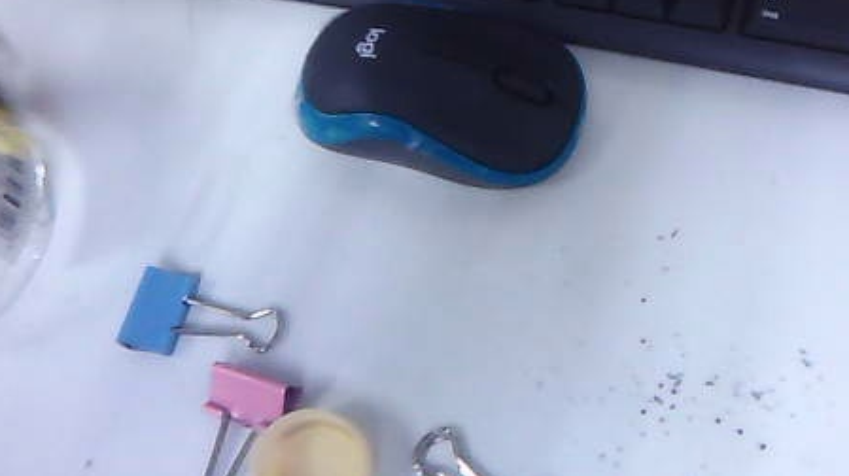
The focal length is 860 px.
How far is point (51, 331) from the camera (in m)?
0.28
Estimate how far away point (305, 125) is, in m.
0.28
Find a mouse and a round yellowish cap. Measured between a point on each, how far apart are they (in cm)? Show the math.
Mouse: pixel (467, 97), depth ≈ 26.6 cm
Round yellowish cap: pixel (311, 465), depth ≈ 24.9 cm
Gap across the image ≈ 11.7 cm
Depth gap = 26.6 - 24.9 = 1.7 cm
Total distance = sqrt(gap across the image^2 + depth gap^2) = sqrt(11.7^2 + 1.7^2) = 11.8 cm
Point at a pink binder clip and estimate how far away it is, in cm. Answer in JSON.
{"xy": [244, 397], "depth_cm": 25.6}
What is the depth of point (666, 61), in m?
0.29
